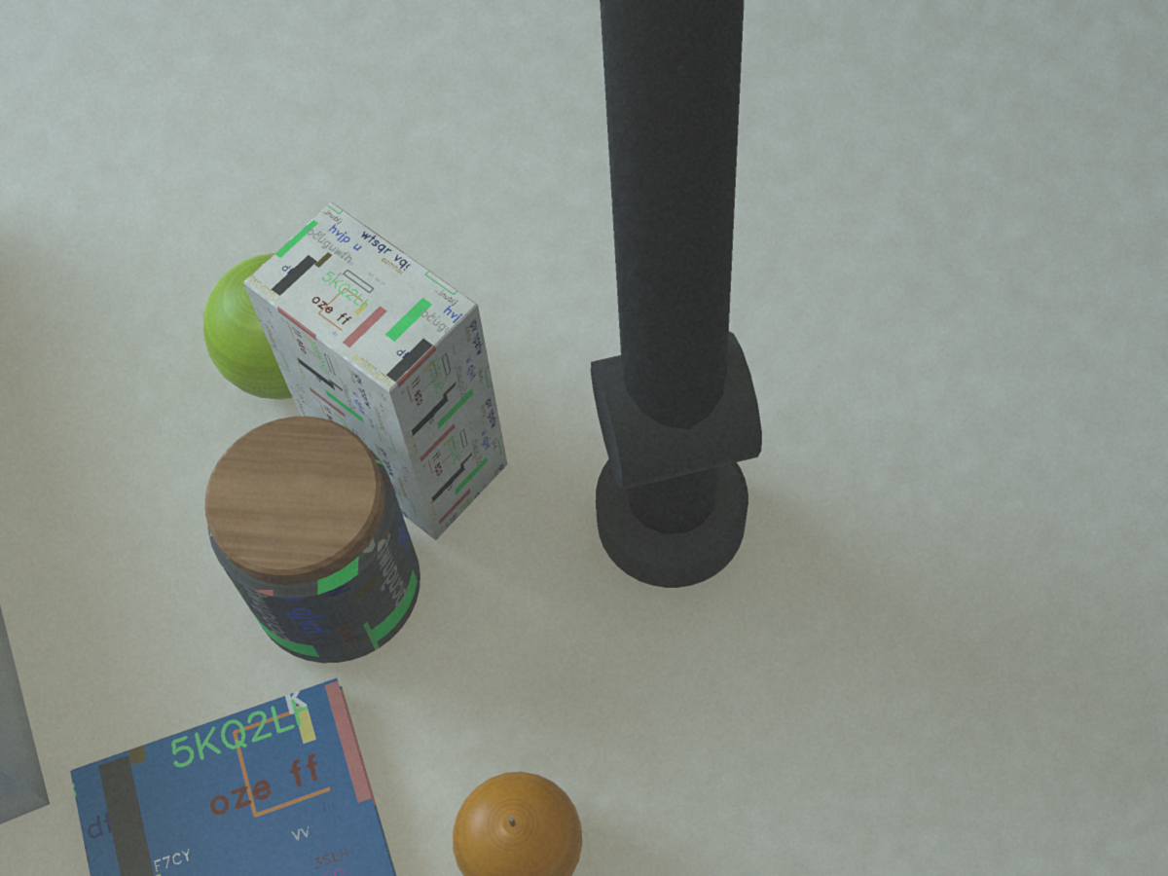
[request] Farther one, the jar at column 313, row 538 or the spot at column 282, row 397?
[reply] the spot at column 282, row 397
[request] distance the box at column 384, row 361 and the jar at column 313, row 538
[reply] 8.5 cm
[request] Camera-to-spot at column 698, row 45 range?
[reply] 45.6 cm
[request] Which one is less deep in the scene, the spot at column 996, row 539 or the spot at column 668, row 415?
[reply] the spot at column 668, row 415
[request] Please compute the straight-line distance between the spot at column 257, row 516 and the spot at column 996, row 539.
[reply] 37.6 cm
